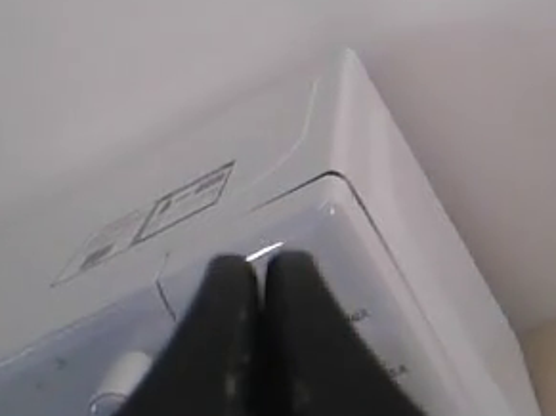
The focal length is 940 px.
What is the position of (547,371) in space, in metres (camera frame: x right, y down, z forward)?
(0.182, 0.108, 0.668)

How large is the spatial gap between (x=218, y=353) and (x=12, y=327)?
0.35 meters

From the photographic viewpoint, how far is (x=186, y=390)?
87mm

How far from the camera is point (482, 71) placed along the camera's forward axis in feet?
2.13

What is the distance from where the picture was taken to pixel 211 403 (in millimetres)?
85

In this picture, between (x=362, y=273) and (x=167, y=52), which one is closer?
(x=362, y=273)

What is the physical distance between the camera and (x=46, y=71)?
26.50 inches

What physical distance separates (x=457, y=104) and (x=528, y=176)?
2.85 inches

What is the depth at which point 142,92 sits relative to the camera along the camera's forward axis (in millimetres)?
674

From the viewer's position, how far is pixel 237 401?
8.6cm

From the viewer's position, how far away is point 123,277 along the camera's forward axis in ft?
1.31

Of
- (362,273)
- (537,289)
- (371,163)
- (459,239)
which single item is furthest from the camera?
(537,289)

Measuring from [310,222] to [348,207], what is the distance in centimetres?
1.6

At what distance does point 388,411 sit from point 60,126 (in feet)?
2.07

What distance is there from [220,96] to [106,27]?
3.75 inches

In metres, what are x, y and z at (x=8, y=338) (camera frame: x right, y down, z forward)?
(-0.114, 0.054, 0.411)

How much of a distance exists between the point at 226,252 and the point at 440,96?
1.098 ft

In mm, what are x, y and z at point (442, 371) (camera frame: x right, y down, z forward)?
(63, 62, 377)

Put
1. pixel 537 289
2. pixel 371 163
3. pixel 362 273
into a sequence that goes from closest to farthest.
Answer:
pixel 362 273 → pixel 371 163 → pixel 537 289

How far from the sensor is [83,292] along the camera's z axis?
41.2 cm

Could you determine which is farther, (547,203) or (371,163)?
(547,203)

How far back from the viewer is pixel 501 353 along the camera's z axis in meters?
0.55

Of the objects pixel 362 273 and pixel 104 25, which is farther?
pixel 104 25
